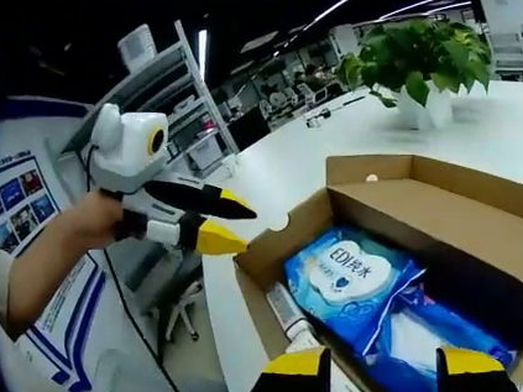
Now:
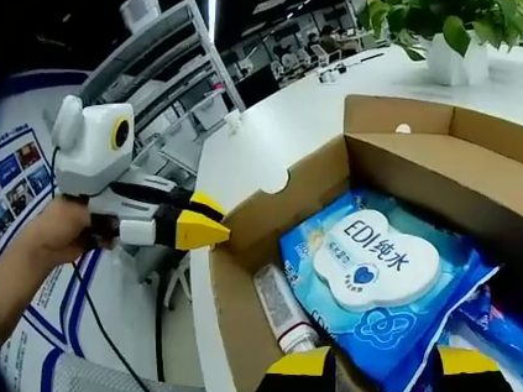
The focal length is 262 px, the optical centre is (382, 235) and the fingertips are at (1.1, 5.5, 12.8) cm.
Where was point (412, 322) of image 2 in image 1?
[373, 308]
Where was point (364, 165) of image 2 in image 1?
[343, 208]
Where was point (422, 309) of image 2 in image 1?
[379, 300]
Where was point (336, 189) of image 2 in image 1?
[324, 226]
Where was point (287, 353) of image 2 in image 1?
[291, 341]
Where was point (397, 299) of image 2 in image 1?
[364, 295]
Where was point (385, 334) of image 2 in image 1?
[355, 315]
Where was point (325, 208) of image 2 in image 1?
[316, 240]
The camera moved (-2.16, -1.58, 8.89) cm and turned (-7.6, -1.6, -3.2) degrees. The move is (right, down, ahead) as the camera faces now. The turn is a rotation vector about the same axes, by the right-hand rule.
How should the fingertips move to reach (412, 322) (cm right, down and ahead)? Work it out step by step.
Match in image 1: (373, 308)
Lens distortion: small
Corrected for the turn = (373, 308) rotated by (7.6, 1.6, 3.2) degrees = (377, 271)
Disparity in y = 271 - 322 = -51 px
Pixels from centre = 271 - 235 = 36 px
Depth = (focal length · move down - pixels from centre · move ahead) / disparity = (262 · (-1.58) - 36 · 8.89) / (-51) = (-413.96 - 320.04) / (-51) = -734 / (-51) = 14.4 cm
Right of the camera ≈ 1.8 cm
Down from the camera ≈ 5.0 cm
From the fingertips = (right, down, depth) - fingertips = (1.8, 5.0, 14.4) - (1.1, 5.5, 12.8) = (0.7, -0.5, 1.6) cm
Between the fingers? no
